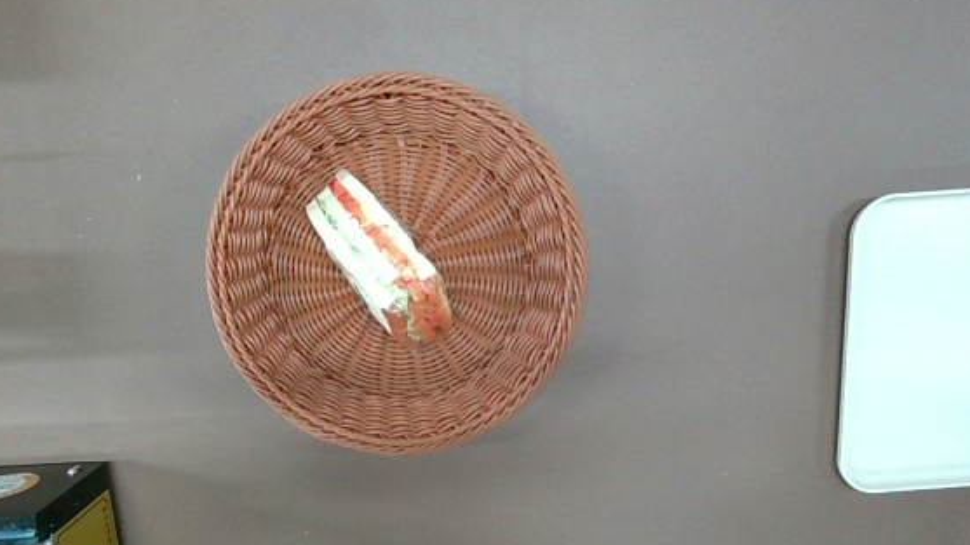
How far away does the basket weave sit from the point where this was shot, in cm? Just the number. 55.1
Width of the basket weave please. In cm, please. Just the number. 29.1
